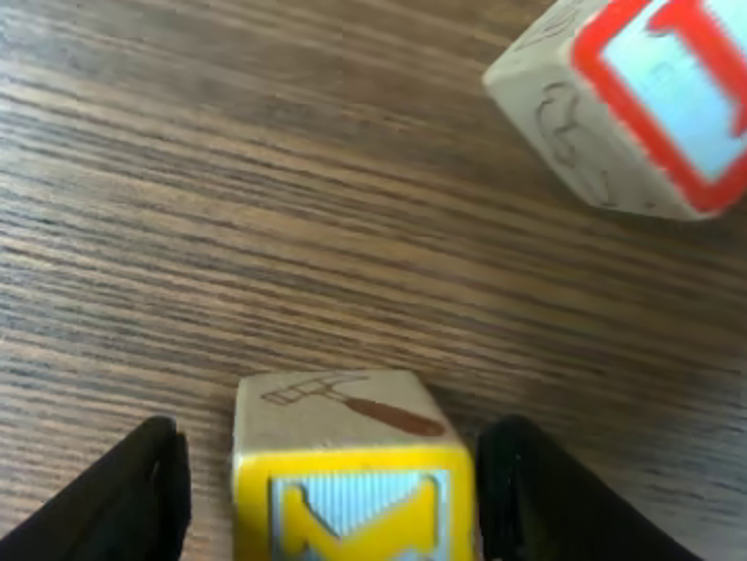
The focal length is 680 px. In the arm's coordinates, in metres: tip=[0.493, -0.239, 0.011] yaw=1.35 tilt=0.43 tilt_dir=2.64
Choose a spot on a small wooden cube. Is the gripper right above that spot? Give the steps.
Small wooden cube: at (353, 478)
Spot straight below the gripper: (337, 452)
Gap right in the picture ~ -0.001 m
Gap up in the picture ~ 0.003 m
Picture right, in the arm's axes = (cos(yaw), sin(yaw)) = (cos(1.35), sin(1.35)) = (0.219, 0.976)
Picture up, in the arm's axes = (-sin(yaw), cos(yaw)) = (-0.976, 0.219)
Move = gap right * picture right + gap up * picture up = -0.001 * (0.219, 0.976) + 0.003 * (-0.976, 0.219) = (-0.003, 0.000) m
Goal = tip + move = (0.493, -0.239) + (-0.003, 0.000) = (0.490, -0.239) m
Distance to move = sqrt((-0.003)**2 + 0.000**2) = 0.003 m
Lined up (within 0.02 m)? 0.003 < 0.02, so yes
